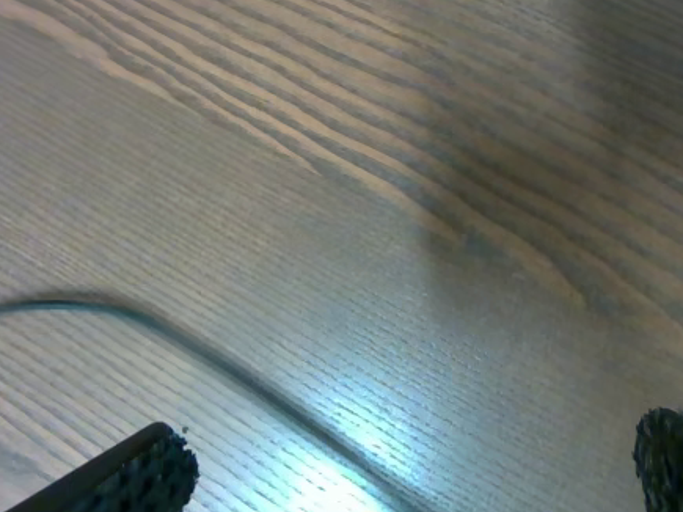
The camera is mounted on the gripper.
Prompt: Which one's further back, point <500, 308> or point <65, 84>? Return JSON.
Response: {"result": "point <65, 84>"}

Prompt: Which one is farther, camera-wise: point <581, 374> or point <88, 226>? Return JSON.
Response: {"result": "point <88, 226>"}

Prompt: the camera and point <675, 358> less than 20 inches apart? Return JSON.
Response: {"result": true}

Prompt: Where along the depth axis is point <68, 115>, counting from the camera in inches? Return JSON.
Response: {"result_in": 11}

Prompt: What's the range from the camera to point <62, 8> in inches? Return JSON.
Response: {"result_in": 11}

